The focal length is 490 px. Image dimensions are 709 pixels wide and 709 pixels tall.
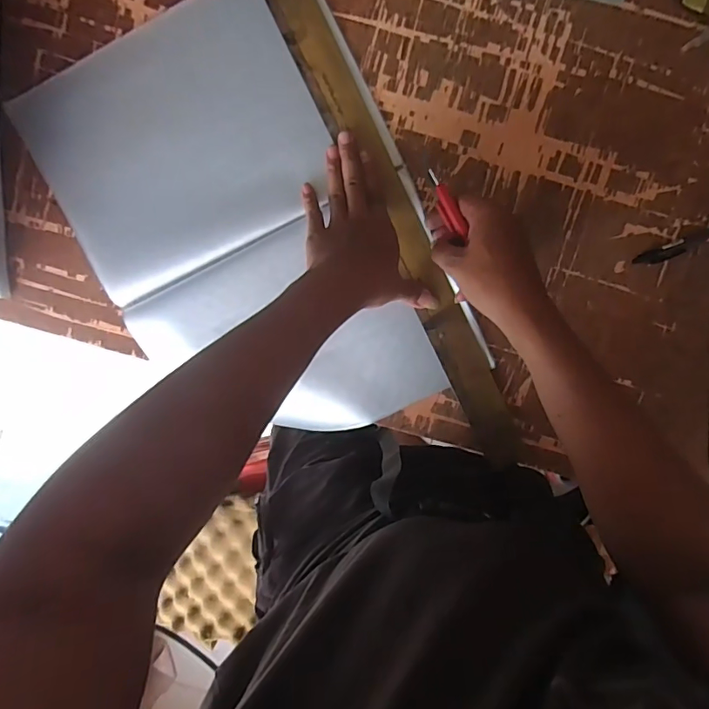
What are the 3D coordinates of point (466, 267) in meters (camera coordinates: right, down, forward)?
(0.097, -0.074, 0.415)

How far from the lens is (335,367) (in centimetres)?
53.7

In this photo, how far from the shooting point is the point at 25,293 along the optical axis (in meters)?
0.56

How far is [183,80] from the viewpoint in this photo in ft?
1.67

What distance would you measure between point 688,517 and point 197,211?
0.52m

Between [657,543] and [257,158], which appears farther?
[257,158]

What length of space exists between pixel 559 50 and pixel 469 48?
0.298 feet

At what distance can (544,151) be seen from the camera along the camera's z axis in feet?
1.62

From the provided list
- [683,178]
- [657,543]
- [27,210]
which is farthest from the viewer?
[27,210]

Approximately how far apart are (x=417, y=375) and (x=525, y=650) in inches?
12.69

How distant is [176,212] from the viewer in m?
0.53

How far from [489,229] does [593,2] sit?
0.28 m

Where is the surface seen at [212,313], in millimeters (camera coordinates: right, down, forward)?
(-146, -43, 527)

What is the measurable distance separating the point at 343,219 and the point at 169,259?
197mm

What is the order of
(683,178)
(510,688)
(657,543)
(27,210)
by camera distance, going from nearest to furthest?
1. (510,688)
2. (657,543)
3. (683,178)
4. (27,210)

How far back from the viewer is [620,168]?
0.49 m

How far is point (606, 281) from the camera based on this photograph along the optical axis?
508 mm

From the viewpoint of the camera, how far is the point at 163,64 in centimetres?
51.0

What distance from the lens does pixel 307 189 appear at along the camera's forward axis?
510 mm

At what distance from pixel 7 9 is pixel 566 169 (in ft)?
1.92

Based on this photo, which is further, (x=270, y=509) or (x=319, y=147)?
(x=270, y=509)

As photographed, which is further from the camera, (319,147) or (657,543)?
(319,147)

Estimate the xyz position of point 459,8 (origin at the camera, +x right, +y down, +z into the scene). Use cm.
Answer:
(10.6, -34.3, 48.5)
